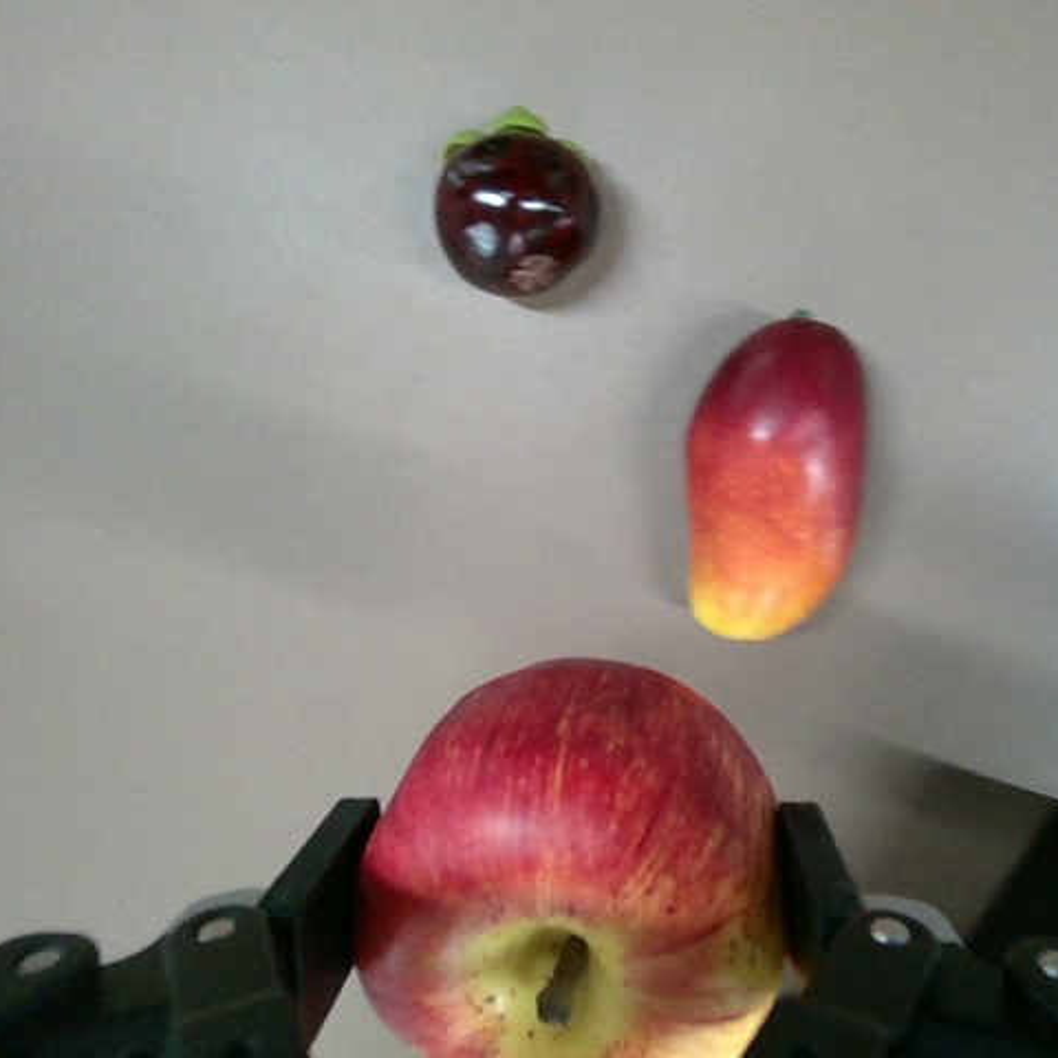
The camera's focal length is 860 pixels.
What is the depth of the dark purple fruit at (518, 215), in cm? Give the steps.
Real size ≈ 5.9 cm
Edges: (477, 132), (554, 286)
Size in the image = √((554 - 477)² + (286 - 132)²) = 172 px
Distance = focal length × real size / size in the image = 860 × 5.9 / 172 = 29.5 cm
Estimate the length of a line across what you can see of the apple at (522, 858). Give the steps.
Real size ≈ 6.3 cm
Edges: (362, 858), (772, 858)
Size in the image = 772 - 362 = 410 px
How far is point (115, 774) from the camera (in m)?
0.41
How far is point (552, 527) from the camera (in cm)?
36.5
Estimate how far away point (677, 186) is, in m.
0.34
